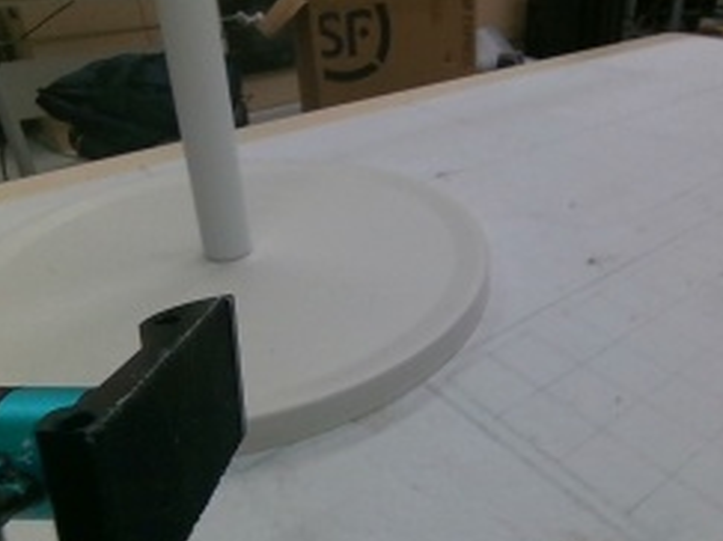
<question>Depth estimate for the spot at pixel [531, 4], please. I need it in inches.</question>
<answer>Its depth is about 123 in.</answer>
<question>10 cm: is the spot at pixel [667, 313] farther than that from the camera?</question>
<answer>yes</answer>
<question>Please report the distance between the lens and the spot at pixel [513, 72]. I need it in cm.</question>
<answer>61 cm.</answer>
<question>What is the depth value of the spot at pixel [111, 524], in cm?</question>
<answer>Depth: 7 cm.</answer>
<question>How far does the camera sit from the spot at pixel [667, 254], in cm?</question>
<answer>That's 27 cm.</answer>
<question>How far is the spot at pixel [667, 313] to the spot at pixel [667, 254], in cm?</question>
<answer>I'd say 5 cm.</answer>
